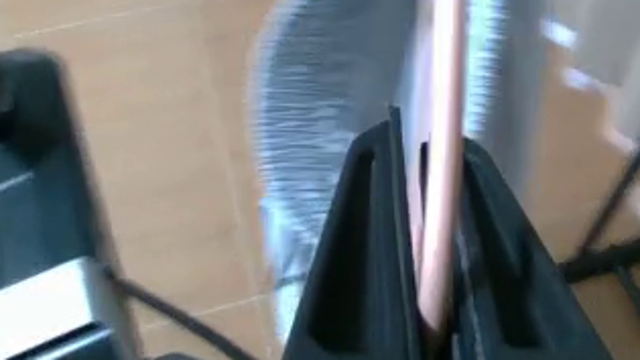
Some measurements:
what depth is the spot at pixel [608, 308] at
I'd say 1.10 m.
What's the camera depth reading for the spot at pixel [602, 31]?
The camera is 1.19 m from the spot at pixel [602, 31].
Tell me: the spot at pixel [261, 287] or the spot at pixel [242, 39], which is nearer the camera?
The spot at pixel [261, 287], I think.
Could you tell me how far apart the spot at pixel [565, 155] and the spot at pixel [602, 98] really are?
Around 0.16 m.
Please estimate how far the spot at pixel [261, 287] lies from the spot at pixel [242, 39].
Somewhere around 0.61 m.
